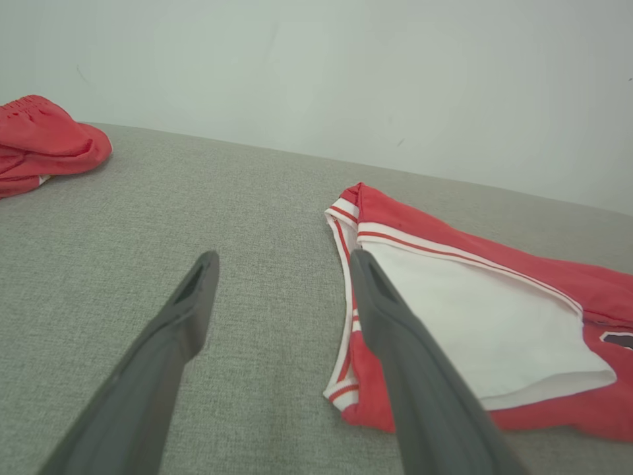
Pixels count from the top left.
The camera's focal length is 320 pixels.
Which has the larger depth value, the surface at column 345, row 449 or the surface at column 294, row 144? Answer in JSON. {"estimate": "surface at column 294, row 144"}
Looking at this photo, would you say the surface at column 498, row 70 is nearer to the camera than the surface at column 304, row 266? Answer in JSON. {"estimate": false}
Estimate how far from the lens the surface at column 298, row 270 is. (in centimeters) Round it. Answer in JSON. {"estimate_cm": 23}
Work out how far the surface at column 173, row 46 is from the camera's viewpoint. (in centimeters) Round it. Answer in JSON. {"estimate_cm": 50}
